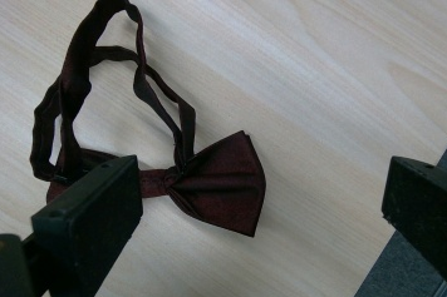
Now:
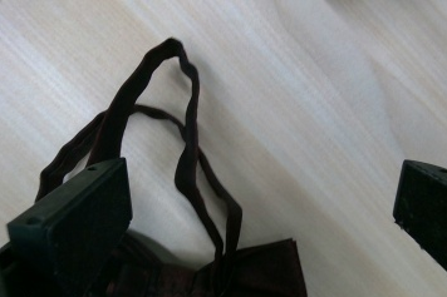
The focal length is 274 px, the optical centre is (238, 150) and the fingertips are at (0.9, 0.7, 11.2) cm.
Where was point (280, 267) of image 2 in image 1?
[236, 153]
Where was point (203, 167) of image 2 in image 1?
[154, 78]
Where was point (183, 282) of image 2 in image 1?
[157, 174]
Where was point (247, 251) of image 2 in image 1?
[206, 146]
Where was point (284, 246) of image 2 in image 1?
[237, 137]
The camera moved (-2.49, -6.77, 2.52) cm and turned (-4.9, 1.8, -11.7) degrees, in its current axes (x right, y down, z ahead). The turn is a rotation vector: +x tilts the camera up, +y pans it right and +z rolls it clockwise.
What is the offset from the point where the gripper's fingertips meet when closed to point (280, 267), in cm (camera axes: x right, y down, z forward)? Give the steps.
In image 1: (236, 153)
Lens distortion: small
Corrected for the turn = (236, 153) rotated by (4.9, -1.8, 11.7) degrees = (229, 128)
Parallax in y = 128 - 267 = -139 px
Pixels from centre = 128 - 150 = -22 px
Depth = (focal length * move down - pixels from centre * move ahead) / parallax = (274 * (-6.77) - (-22) * 2.52) / (-139) = (-1854.98 - (-55.44)) / (-139) = -1799.54 / (-139) = 12.9 cm
Right of the camera = (x - centre x) * depth / focal length = (280 - 238) * 12.9 / 274 = 2.0 cm
Down from the camera = (y - centre y) * depth / focal length = (267 - 150) * 12.9 / 274 = 5.5 cm
Offset = (right, down, depth) - fingertips = (2.0, 5.5, 12.9) - (0.9, 0.7, 11.2) = (1.1, 4.8, 1.7) cm
If I closed now, would that point be between the fingertips? no
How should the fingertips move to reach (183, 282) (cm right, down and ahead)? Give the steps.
In image 1: (157, 174)
Lens distortion: small
Corrected for the turn = (157, 174) rotated by (4.9, -1.8, 11.7) degrees = (147, 133)
Parallax in y = 133 - 282 = -149 px
Pixels from centre = 133 - 150 = -17 px
Depth = (focal length * move down - pixels from centre * move ahead) / parallax = (274 * (-6.77) - (-17) * 2.52) / (-149) = (-1854.98 - (-42.84)) / (-149) = -1812.14 / (-149) = 12.2 cm
Right of the camera = (x - centre x) * depth / focal length = (183 - 238) * 12.2 / 274 = -2.4 cm
Down from the camera = (y - centre y) * depth / focal length = (282 - 150) * 12.2 / 274 = 5.9 cm
Offset = (right, down, depth) - fingertips = (-2.4, 5.9, 12.2) - (0.9, 0.7, 11.2) = (-3.3, 5.2, 1.0) cm
If I closed now, would that point be between the fingertips? no
